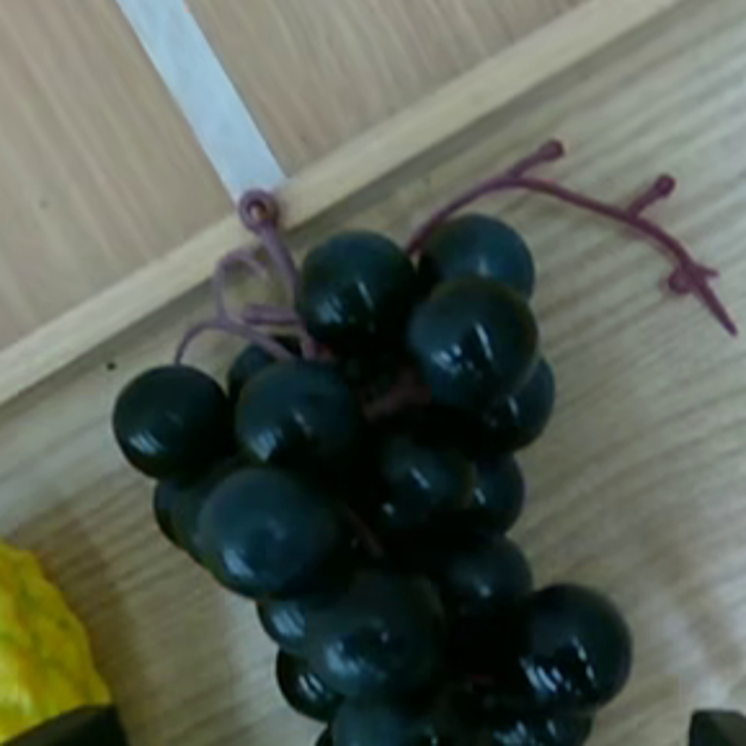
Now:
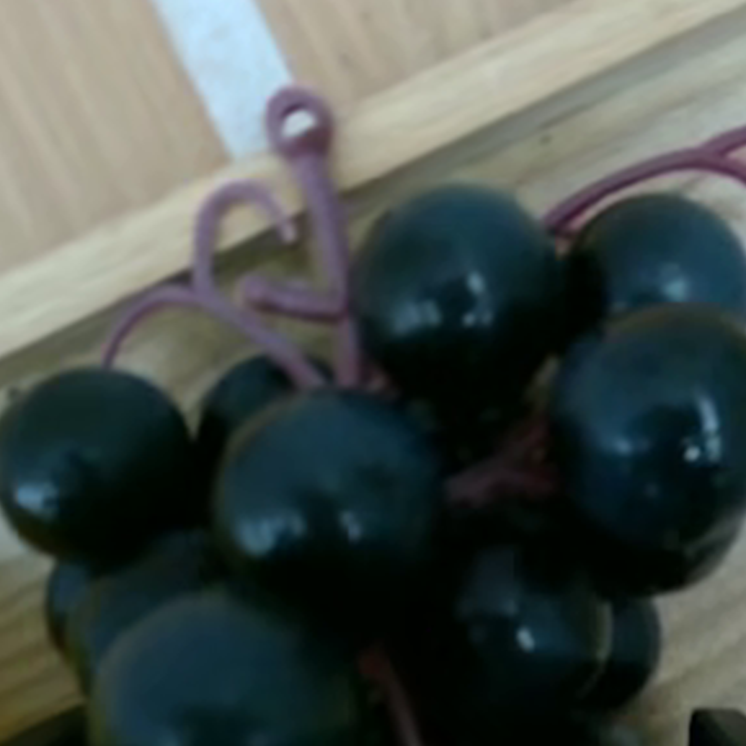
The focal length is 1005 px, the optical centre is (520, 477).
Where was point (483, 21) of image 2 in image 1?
[390, 104]
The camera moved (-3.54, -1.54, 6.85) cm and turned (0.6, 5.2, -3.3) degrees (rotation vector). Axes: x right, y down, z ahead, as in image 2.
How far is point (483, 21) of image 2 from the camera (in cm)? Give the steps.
Match in image 1: (390, 104)
Lens distortion: small
Corrected for the turn = (390, 104) rotated by (-0.6, -5.2, 3.3) degrees = (318, 101)
Disparity in x = 318 - 483 = -165 px
Pixels from centre = 318 - 520 = -202 px
Depth = (focal length * move right - pixels from centre * move ahead) / disparity = (1005 * (-3.54) - (-202) * 6.85) / (-165) = (-3557.7 - (-1383.7)) / (-165) = -2174 / (-165) = 13.2 cm
